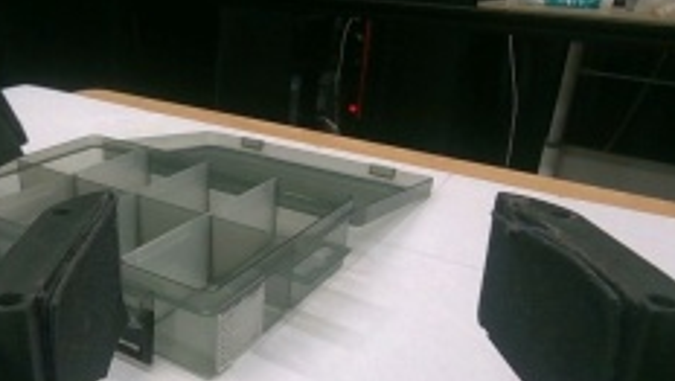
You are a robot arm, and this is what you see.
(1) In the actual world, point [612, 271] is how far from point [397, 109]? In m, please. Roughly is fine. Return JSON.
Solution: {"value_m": 1.7}
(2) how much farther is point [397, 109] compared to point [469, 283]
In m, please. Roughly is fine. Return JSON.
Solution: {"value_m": 1.4}
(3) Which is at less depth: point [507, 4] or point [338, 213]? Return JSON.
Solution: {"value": "point [338, 213]"}
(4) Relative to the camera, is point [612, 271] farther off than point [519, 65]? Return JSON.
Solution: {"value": false}
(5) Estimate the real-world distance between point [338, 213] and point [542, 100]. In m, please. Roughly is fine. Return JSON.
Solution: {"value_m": 1.6}
